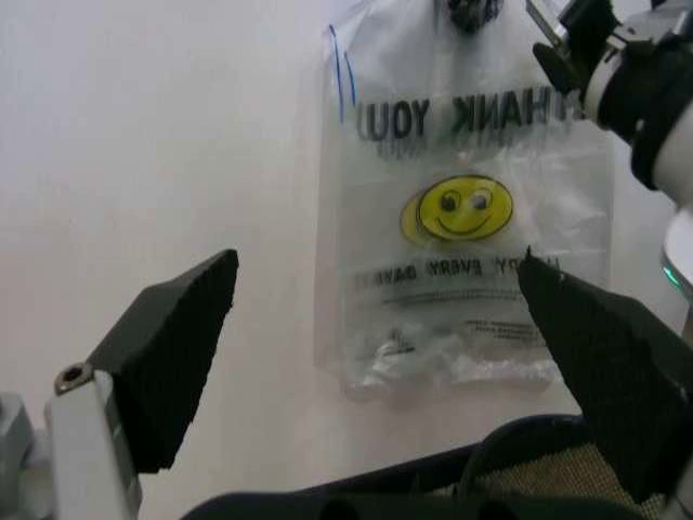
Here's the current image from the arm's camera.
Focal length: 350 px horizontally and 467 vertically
[request] How long is the yellow smiley at (466,208) in actual size (centimeters)? Use a full sentence.
[reply] Taking its longest dimension, the yellow smiley at (466,208) measures about 13.3 cm.
[request] Can you tell how far the bag is from the camera (centimeters)? Tell me briefly.
[reply] Measured from the camera, the bag is 41.6 cm away.
[request] Estimate the true distance between the yellow smiley at (466,208) and the bag at (460,165). Use centimeters. Use a full sentence.
[reply] The segment joining the yellow smiley at (466,208) and the bag at (460,165) has a length of 4.0 cm.
